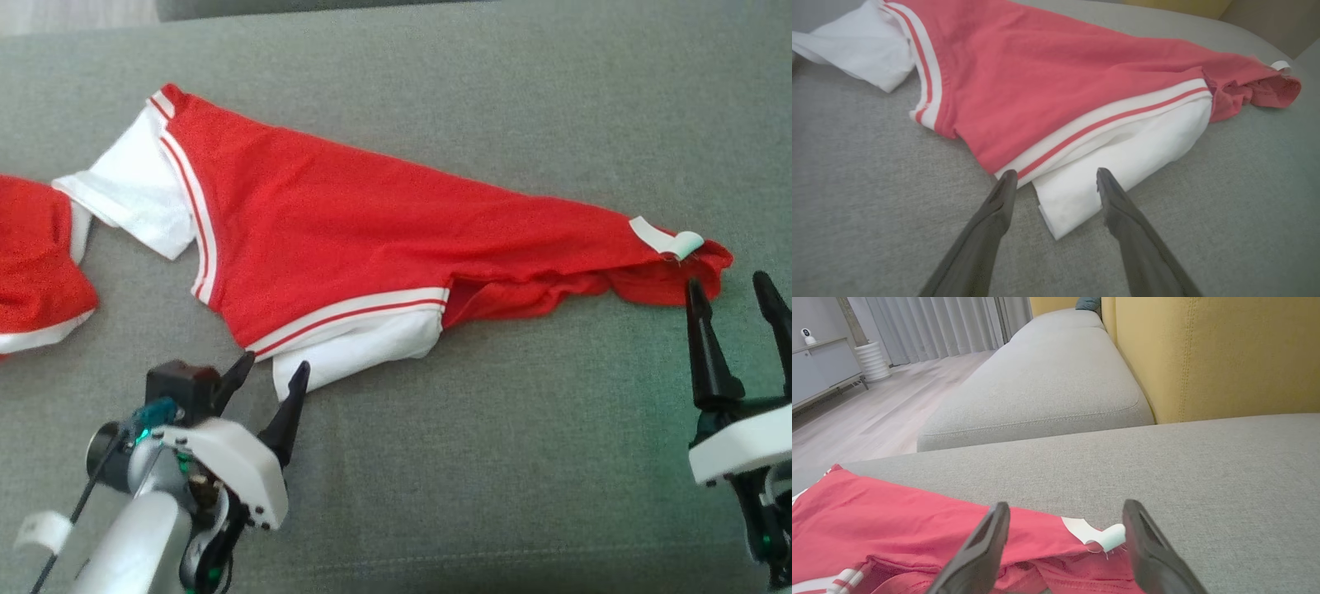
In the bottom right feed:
which one closer to camera, the yellow backrest @ 1239,333 or the point at 1157,307?
[A] the point at 1157,307
[B] the yellow backrest @ 1239,333
Answer:
B
How far away from the viewer does the point at 1052,481 sit?
[A] 31.4 centimeters
[B] 17.4 centimeters
Answer:
A
How far off is the point at 1225,527 from whoever took this picture?
[A] 12.1 centimeters
[B] 40.5 centimeters
[C] 22.2 centimeters
Answer:
C
Report the depth value at the point at 1261,591.
[A] 17.2 centimeters
[B] 24.1 centimeters
Answer:
A
How far is the point at 1225,527 to the yellow backrest @ 1239,333?
[A] 14.0 centimeters
[B] 22.6 centimeters
[C] 36.6 centimeters
Answer:
C
